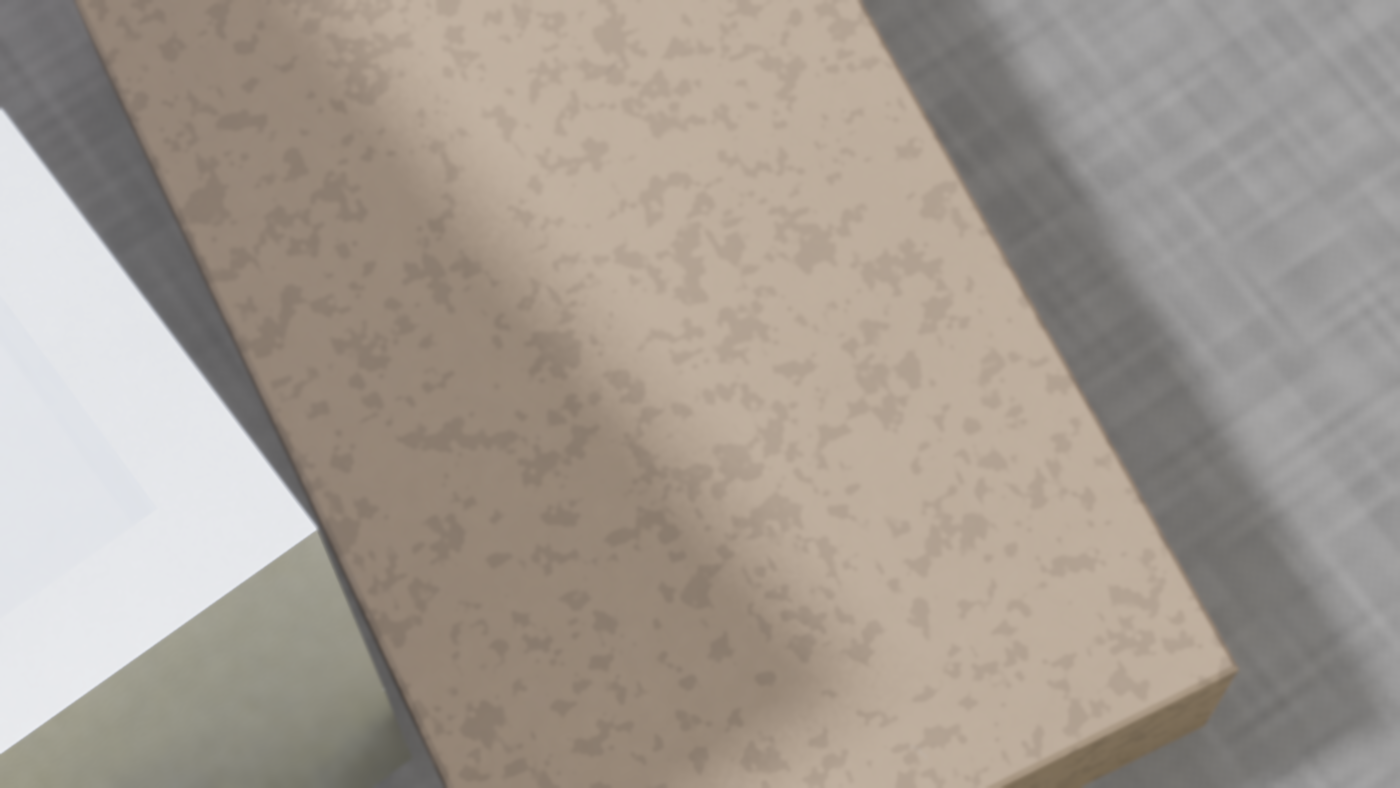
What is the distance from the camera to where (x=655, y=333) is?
18.45 inches

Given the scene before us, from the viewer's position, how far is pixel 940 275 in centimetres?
47.1

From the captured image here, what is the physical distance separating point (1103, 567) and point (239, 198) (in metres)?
0.139

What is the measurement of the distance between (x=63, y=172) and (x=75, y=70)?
0.018 meters

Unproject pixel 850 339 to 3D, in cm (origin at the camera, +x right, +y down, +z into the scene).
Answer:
(2.2, -0.8, 46.8)

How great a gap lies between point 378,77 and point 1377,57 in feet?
0.540

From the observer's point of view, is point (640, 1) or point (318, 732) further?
point (640, 1)

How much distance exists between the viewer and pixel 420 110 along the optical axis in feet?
1.578

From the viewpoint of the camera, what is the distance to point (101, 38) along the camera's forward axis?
1.592ft

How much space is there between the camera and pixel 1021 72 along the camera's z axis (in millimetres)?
522

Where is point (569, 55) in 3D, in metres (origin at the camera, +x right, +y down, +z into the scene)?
(-0.020, -0.051, 0.484)

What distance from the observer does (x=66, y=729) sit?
371 millimetres

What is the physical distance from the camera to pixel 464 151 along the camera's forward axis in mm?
479

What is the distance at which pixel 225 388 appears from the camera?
505mm

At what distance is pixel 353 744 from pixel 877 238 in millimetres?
107

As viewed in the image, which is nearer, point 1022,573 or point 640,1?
point 1022,573

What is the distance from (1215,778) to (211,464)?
181 mm

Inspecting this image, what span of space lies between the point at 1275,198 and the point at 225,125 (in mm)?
168

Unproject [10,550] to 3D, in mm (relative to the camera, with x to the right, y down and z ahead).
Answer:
(-107, 24, 493)

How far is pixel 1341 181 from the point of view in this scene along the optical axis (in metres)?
0.515
